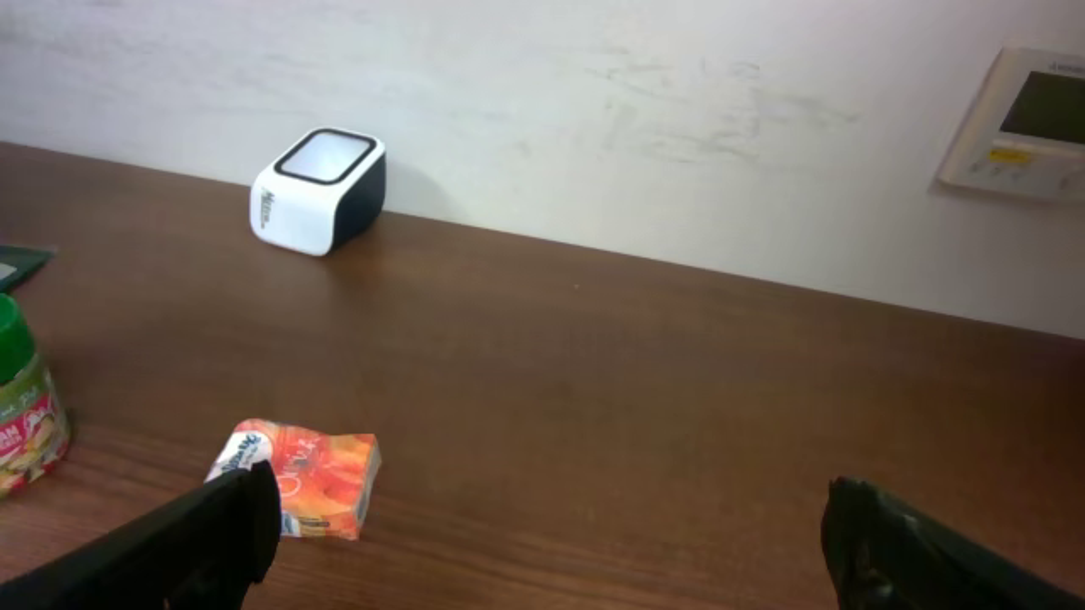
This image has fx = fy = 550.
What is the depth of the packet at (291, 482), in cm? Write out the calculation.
True size ≈ 5.3 cm
Edges: (284, 535), (299, 427)
Size in the image = √((299 - 284)² + (535 - 427)²) = 109 px
Distance from the camera = focal length × true size / size in the image = 550 × 5.3 / 109 = 26.7 cm
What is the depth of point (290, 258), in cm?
51.0
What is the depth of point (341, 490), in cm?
26.6
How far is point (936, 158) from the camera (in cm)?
54.0
